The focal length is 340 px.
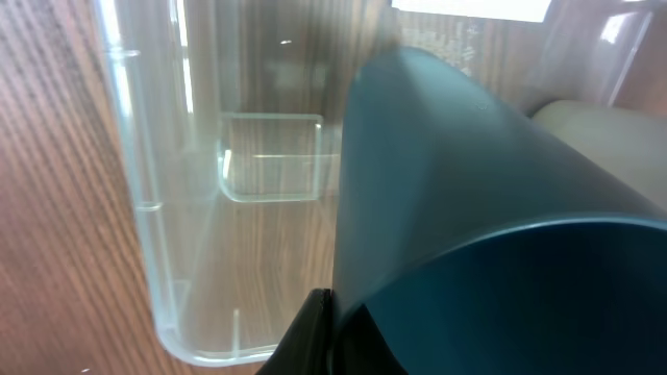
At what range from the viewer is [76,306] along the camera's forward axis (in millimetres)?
283

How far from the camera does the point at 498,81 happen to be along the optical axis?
0.272 meters

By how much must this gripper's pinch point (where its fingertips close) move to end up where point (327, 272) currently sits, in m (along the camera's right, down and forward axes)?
(-0.002, 0.048, 0.230)

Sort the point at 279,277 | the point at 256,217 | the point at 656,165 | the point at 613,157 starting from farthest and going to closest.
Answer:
the point at 279,277 → the point at 256,217 → the point at 613,157 → the point at 656,165

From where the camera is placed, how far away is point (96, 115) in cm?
22.3

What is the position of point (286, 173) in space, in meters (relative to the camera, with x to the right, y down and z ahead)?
(-0.035, -0.010, 0.269)

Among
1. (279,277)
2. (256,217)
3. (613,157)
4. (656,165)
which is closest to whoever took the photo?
(656,165)

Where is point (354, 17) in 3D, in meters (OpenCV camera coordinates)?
(0.016, -0.114, 0.227)

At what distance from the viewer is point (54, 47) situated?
202mm

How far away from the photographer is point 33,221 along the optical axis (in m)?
0.245

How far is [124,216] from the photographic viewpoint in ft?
0.847

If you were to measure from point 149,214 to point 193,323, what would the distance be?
0.066 m

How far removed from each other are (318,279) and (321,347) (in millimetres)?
267

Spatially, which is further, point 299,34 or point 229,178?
point 229,178

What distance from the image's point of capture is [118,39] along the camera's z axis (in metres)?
0.094

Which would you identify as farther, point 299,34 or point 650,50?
point 650,50

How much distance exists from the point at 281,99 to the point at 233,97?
3.3 centimetres

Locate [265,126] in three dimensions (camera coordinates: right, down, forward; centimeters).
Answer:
(-4.8, -4.4, 24.9)

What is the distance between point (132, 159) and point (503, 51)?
268 mm

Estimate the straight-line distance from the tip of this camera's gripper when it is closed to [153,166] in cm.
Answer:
7.4

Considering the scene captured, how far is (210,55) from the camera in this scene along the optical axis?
221 millimetres

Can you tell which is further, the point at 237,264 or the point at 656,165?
the point at 237,264

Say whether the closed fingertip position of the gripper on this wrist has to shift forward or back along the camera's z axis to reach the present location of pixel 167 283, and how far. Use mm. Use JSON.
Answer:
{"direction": "forward", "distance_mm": 38}

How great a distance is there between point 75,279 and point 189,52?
0.680 ft

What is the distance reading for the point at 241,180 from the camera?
0.264m

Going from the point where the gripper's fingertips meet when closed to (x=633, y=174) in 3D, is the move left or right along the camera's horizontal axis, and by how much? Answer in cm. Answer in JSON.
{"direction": "right", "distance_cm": 17.8}

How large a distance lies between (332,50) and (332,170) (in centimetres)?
9.2
